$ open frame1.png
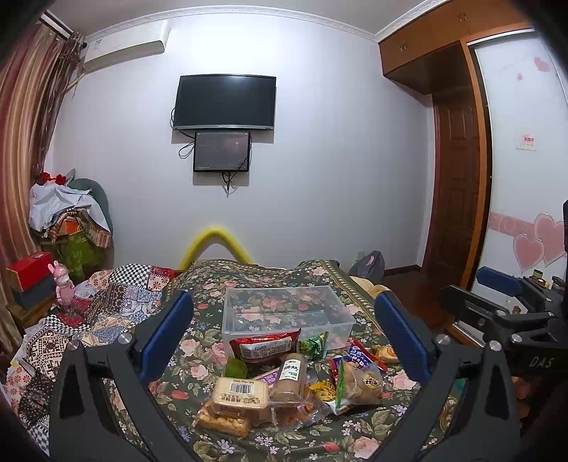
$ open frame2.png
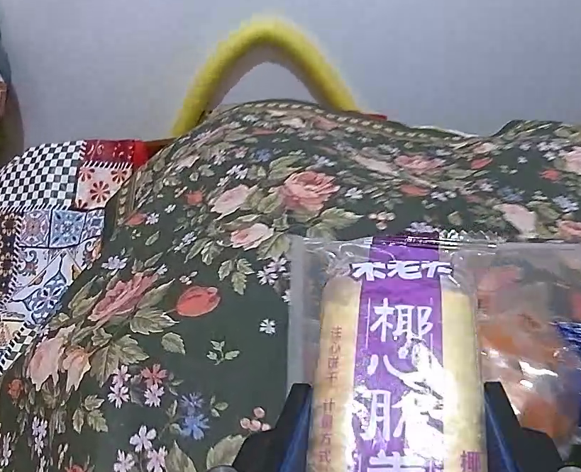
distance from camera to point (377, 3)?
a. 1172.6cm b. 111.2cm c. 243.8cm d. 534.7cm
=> b
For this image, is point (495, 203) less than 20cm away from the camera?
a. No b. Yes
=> a
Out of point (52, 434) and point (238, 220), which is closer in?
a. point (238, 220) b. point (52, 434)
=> b
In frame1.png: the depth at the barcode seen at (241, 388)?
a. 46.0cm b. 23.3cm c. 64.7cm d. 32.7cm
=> b
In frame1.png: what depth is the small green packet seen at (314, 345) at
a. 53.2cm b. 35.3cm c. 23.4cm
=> b
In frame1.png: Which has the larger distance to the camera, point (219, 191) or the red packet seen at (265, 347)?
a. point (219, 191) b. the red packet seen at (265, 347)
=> a
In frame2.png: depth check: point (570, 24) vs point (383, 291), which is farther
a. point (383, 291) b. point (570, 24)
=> b
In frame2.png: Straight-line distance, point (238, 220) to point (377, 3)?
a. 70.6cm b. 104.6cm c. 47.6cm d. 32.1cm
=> b
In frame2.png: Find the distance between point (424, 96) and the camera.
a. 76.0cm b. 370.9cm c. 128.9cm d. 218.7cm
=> c
